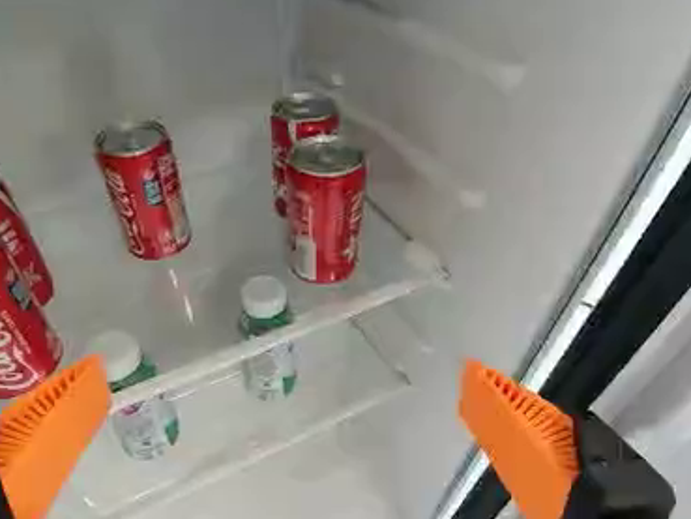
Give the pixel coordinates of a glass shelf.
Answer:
(235, 355)

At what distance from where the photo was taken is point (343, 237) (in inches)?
13.00

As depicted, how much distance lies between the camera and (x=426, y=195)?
372 millimetres

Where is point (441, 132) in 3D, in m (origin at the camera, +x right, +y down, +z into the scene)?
(0.067, -0.091, 0.333)

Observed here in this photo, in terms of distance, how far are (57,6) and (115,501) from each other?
0.45 meters

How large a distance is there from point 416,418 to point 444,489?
0.09 metres

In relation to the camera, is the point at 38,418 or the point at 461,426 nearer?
the point at 38,418

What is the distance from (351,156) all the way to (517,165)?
4.09 inches

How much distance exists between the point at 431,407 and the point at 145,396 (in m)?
0.30

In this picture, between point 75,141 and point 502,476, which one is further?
point 75,141

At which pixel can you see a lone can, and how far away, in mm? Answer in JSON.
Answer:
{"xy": [143, 190], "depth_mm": 324}

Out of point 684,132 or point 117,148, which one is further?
point 117,148

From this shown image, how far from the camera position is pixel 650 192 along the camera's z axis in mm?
245

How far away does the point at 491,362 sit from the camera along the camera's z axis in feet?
1.21

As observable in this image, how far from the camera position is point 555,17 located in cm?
23.9

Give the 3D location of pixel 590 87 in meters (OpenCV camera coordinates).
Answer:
(0.119, -0.084, 0.236)

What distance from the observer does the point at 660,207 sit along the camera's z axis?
0.780 ft

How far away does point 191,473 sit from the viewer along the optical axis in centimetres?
43.2

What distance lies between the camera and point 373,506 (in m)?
0.59
